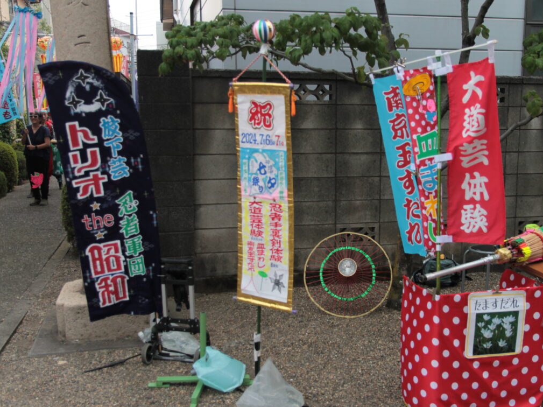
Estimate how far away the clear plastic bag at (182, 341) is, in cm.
509.0
